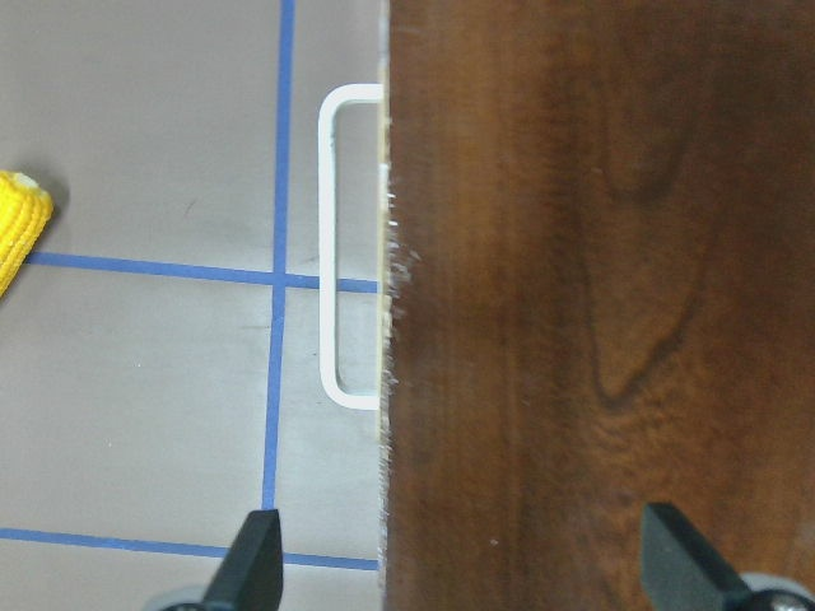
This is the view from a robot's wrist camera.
how far till the fingertips are even with the white handle @ x=327, y=241
Give it in centimeters. Just the number. Answer: 30.8
Which way must you shift to be aligned with the white handle @ x=327, y=241: left or right? Answer: left
how about the white handle @ x=327, y=241, up or down from the tool axis in the gripper cam? Answer: up
